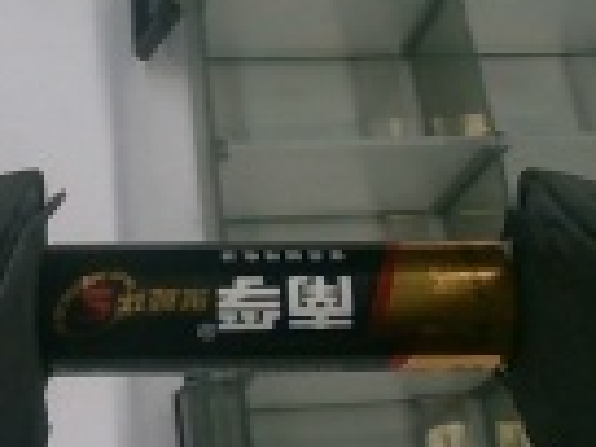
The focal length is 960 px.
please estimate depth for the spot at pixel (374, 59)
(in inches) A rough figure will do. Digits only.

11

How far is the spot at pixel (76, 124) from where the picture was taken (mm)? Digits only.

250

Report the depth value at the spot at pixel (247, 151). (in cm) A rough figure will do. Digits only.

21

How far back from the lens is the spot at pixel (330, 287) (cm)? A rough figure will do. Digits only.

9

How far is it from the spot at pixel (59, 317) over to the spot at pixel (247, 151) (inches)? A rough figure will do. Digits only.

5

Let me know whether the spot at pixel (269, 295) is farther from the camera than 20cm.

No

